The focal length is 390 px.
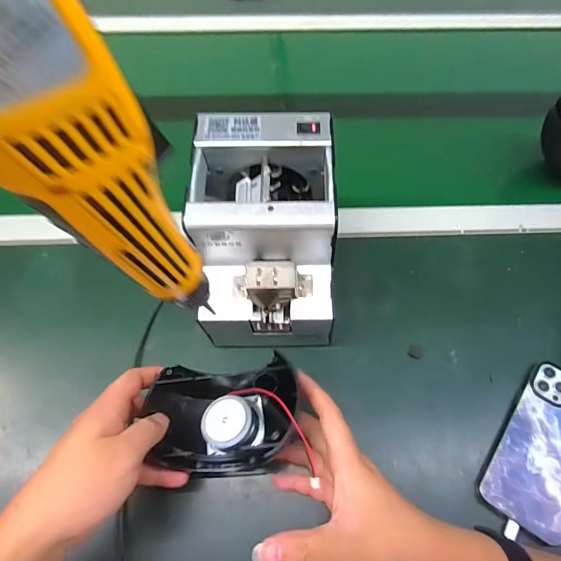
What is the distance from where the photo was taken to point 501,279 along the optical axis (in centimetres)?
44.4

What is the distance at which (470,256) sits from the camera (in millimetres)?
464

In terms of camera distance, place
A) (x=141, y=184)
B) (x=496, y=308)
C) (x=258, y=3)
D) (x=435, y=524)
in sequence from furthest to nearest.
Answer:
(x=258, y=3) → (x=496, y=308) → (x=435, y=524) → (x=141, y=184)

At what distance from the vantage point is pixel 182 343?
1.373 ft

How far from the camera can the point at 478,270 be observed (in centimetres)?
45.5

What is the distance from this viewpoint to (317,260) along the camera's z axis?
0.367m

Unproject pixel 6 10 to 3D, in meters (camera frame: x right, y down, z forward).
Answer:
(-0.050, -0.049, 0.081)

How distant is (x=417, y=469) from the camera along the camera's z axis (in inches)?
13.88

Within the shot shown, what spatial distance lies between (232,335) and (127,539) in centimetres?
20.3

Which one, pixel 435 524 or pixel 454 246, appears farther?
pixel 454 246

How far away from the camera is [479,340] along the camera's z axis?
410 mm

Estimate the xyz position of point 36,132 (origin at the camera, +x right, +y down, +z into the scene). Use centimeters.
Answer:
(-5.6, -3.4, 9.8)

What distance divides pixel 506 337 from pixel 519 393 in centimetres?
6.7

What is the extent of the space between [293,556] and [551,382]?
0.307 m

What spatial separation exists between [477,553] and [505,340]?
231mm

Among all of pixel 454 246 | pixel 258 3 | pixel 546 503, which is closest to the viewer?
pixel 546 503

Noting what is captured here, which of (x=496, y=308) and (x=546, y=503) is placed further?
(x=496, y=308)

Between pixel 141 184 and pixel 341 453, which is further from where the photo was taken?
pixel 341 453

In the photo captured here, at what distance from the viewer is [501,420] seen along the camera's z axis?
357 mm

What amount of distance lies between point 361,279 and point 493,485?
9.56 inches

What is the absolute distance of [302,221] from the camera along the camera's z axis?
0.321 metres

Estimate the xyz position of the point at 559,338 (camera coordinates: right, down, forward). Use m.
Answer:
(0.304, 0.063, 0.396)
